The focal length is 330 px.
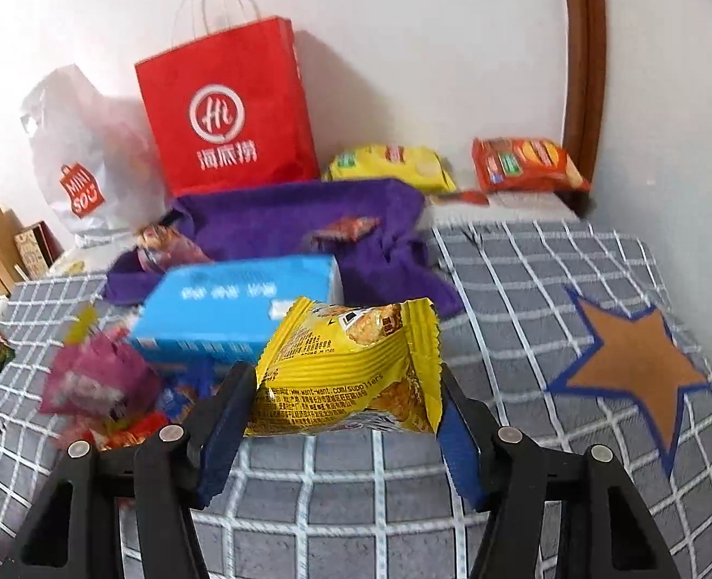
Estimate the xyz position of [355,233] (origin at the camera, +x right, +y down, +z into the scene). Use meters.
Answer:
(0.000, -0.061, 0.360)

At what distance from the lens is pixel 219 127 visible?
15.70 inches

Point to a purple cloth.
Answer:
(301, 229)

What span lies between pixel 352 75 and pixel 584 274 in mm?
428

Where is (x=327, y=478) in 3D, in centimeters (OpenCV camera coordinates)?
(-1.6, 11.3, 17.8)

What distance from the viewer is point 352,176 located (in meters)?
0.444

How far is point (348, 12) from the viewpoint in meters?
0.372

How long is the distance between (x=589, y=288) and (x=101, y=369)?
42.8 cm

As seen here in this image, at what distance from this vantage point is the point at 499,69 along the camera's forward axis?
420 millimetres

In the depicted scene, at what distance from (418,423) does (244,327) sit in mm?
144

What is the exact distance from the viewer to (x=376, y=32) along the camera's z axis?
1.297 feet

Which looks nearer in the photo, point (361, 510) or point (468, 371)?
point (361, 510)

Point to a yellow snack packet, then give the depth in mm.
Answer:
(350, 374), 86 mm

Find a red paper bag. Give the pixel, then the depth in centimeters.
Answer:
[227,110], 38.2 centimeters

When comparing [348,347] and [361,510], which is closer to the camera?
[348,347]

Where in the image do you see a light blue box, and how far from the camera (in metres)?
(237,303), 0.220 metres

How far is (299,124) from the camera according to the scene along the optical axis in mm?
410

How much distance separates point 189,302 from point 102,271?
0.272 metres

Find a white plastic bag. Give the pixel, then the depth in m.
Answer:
(78, 152), 0.345 m

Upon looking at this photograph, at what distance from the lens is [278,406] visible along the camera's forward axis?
0.319 ft

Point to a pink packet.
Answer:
(96, 379)

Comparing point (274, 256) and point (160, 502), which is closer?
point (160, 502)

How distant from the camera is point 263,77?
35.3 centimetres
